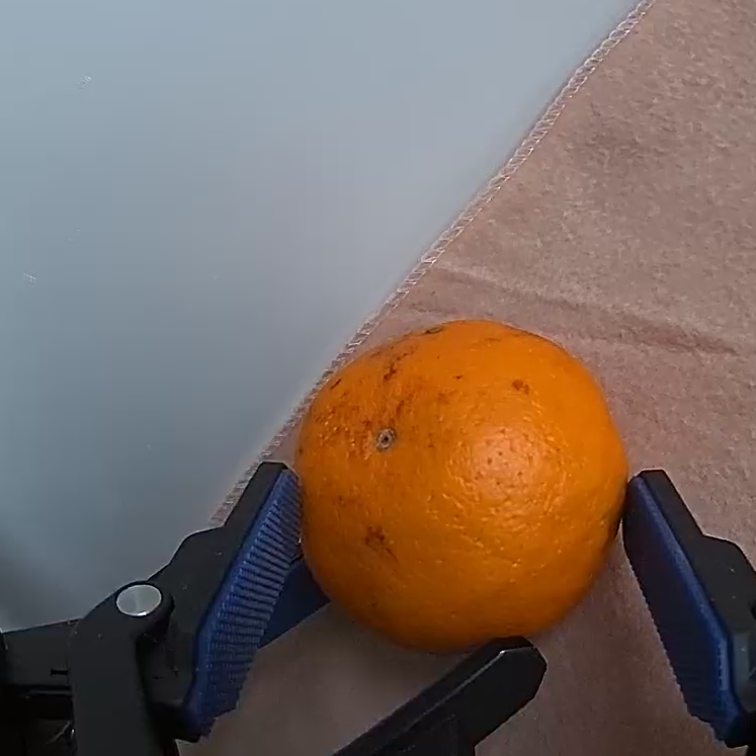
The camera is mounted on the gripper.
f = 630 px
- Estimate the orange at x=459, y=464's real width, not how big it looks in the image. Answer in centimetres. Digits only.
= 6.1
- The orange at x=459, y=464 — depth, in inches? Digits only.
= 4.0
